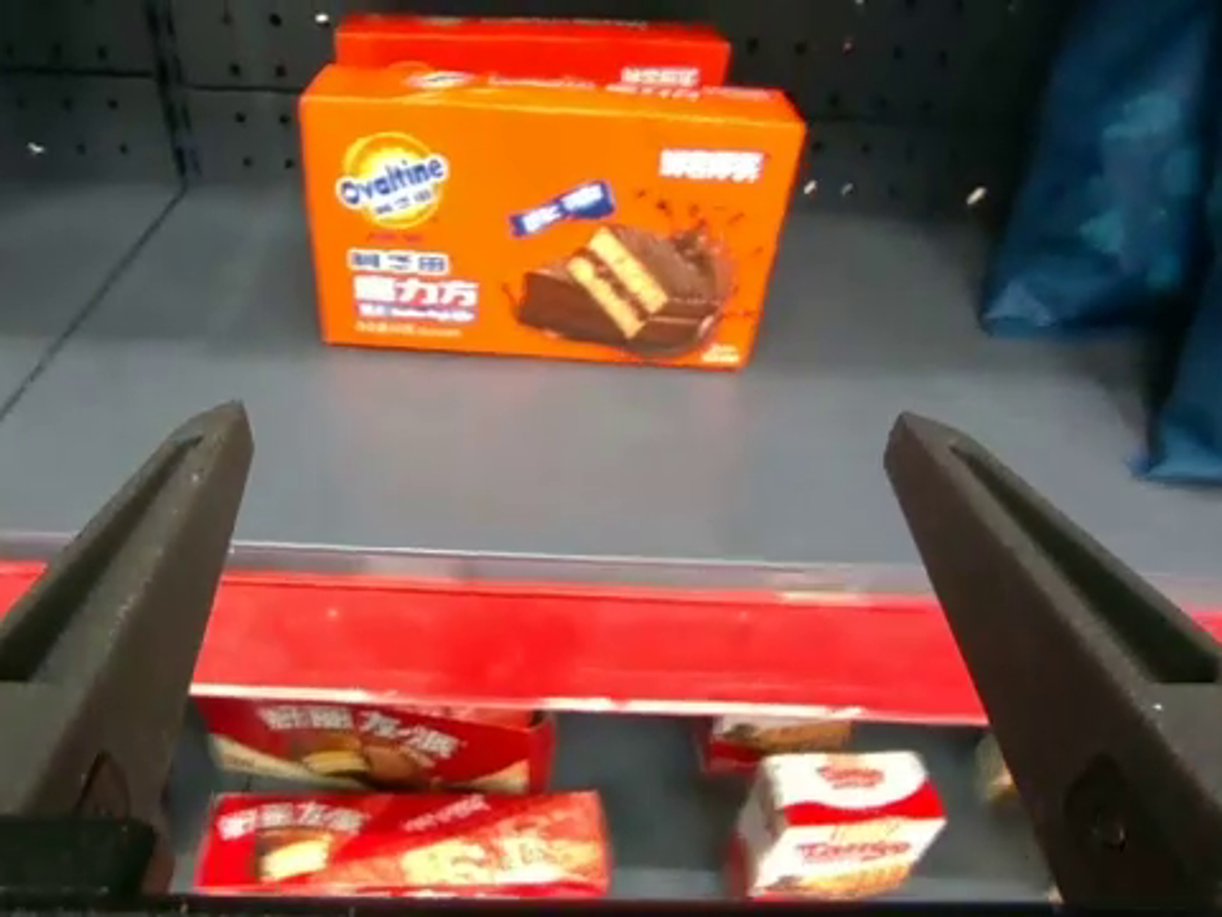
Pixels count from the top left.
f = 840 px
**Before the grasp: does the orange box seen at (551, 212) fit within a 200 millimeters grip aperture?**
yes

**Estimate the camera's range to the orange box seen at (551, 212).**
about 333 millimeters

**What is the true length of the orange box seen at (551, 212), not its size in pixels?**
about 189 millimeters

